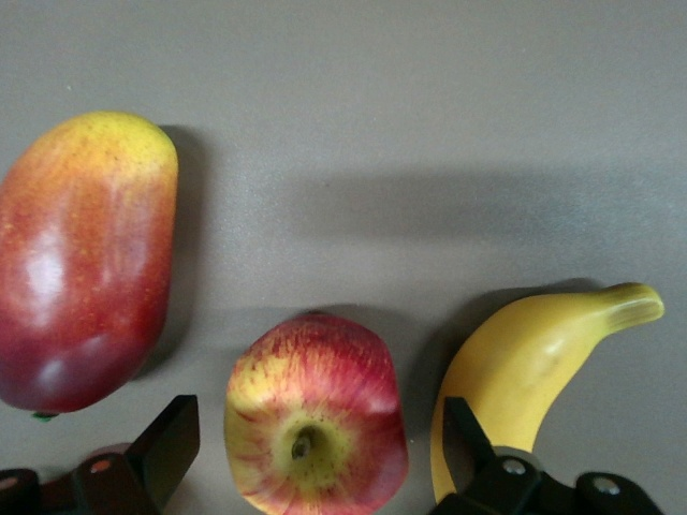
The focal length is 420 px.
red-and-yellow mango (x, y):
[85, 259]
the apple camera distance:
0.13 m.
